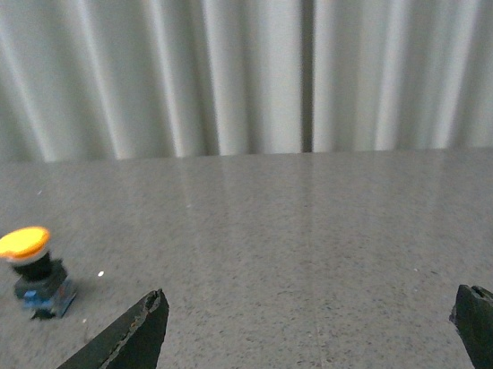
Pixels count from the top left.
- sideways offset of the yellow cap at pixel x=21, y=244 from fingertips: 206 millimetres left
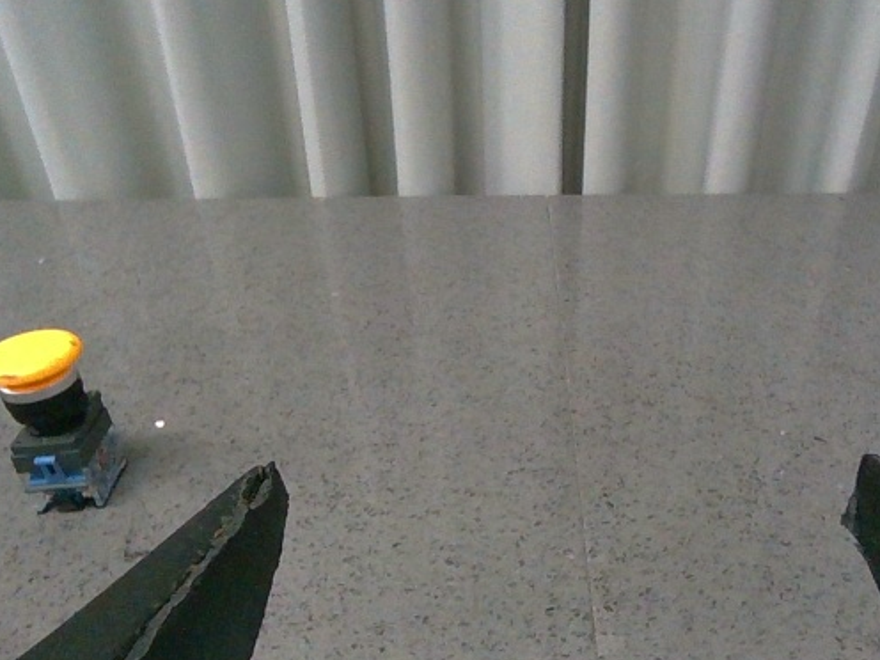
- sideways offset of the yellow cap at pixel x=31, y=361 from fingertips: 192 millimetres left
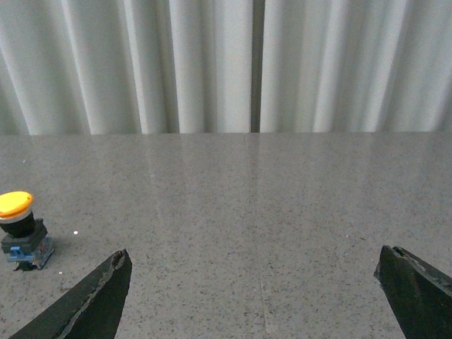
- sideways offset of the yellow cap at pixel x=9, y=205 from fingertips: 202 millimetres left
